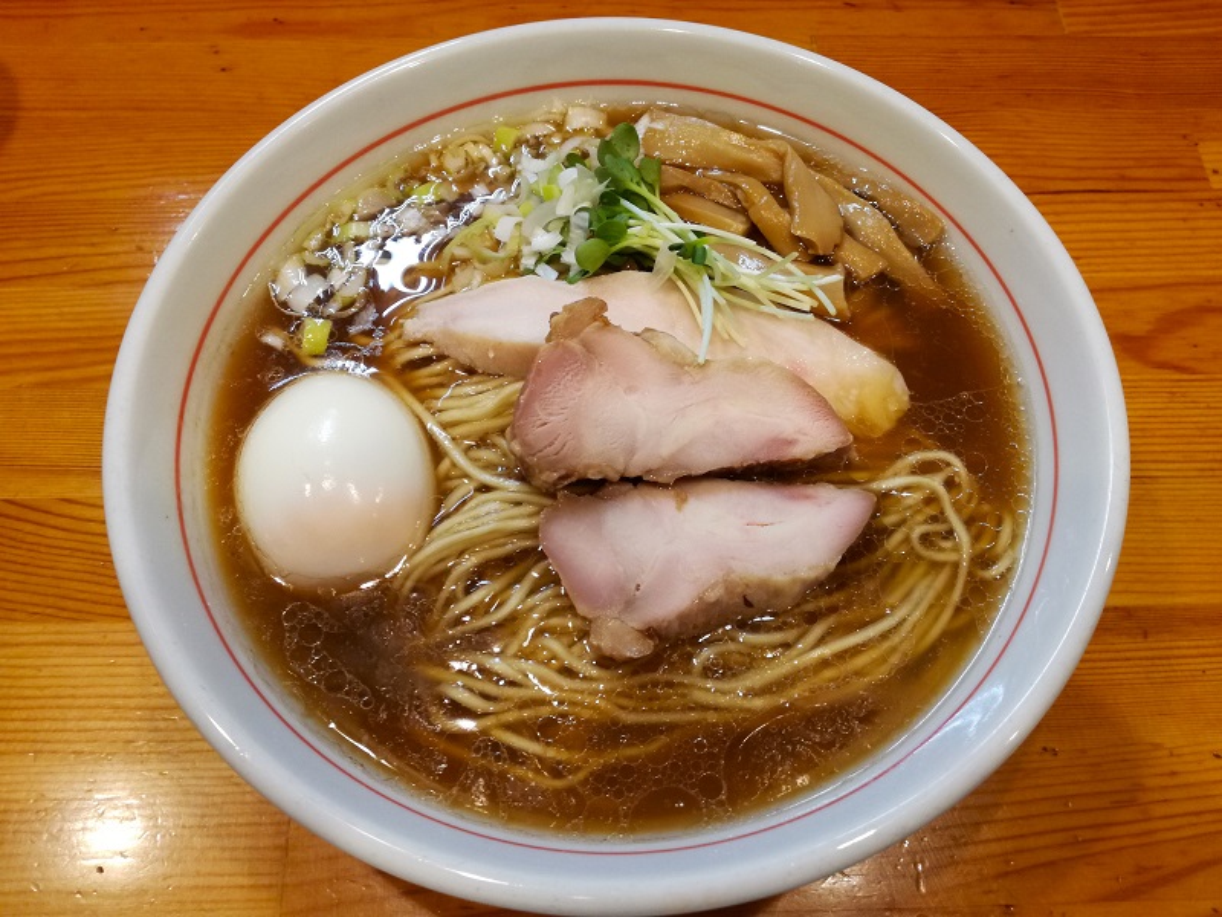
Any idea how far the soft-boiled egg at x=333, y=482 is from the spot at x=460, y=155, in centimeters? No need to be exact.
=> Roughly 10 cm.
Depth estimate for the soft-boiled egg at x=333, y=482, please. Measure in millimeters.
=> The camera is 266 mm from the soft-boiled egg at x=333, y=482.
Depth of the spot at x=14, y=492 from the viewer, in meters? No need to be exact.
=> Somewhere near 0.30 m.
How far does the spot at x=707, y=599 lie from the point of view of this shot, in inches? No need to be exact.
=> The depth is 10 in.
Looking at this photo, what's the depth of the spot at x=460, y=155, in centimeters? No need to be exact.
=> I'd say 32 cm.
